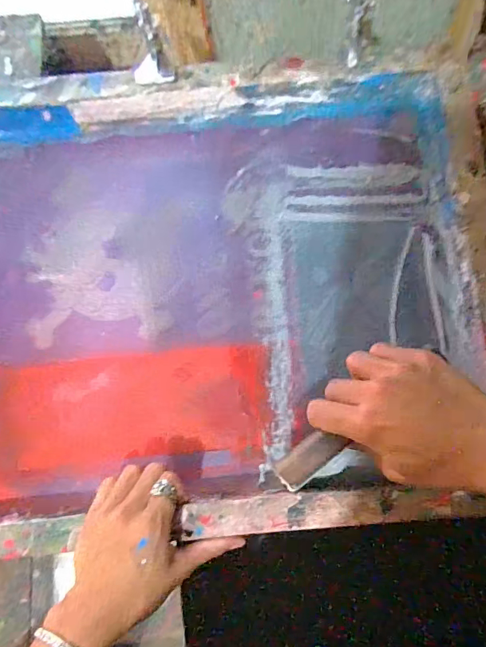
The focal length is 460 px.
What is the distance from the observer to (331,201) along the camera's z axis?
0.498m

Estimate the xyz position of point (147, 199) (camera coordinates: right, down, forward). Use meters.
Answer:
(-0.094, -0.121, 0.517)

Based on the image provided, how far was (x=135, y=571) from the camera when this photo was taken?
1.072 feet

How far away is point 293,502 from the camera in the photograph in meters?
0.364

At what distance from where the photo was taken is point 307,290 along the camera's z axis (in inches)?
18.38

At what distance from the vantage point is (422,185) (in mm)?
485

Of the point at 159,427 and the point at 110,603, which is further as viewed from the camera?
the point at 159,427

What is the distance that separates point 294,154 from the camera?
0.515m

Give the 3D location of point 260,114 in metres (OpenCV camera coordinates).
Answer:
(0.023, -0.215, 0.536)

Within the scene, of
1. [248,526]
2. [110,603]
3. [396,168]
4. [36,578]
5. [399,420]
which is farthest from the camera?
[396,168]

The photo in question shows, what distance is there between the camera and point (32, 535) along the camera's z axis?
0.381 metres

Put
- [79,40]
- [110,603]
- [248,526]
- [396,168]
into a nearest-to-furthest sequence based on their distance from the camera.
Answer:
[110,603]
[248,526]
[396,168]
[79,40]

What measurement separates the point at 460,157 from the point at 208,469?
1.271 feet

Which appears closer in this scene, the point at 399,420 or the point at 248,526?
the point at 399,420

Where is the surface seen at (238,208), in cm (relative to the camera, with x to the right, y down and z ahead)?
(0.0, -11.2, 50.2)

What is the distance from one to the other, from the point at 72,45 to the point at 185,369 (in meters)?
0.529

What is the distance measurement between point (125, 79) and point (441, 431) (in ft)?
1.527

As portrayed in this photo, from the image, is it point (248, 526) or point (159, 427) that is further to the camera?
point (159, 427)

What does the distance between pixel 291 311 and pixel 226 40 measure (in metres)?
0.385

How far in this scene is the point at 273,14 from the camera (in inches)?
24.19

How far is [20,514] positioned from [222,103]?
456 millimetres

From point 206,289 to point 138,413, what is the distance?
13.9 centimetres

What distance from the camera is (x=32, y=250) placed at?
1.717 ft
